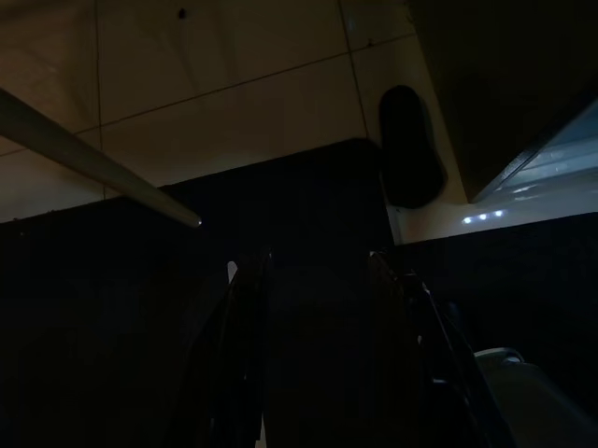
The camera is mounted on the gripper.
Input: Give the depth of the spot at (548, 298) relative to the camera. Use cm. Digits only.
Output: 63.5
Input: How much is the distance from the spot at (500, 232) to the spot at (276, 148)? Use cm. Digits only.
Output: 46.6
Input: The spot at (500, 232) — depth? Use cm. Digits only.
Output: 67.0
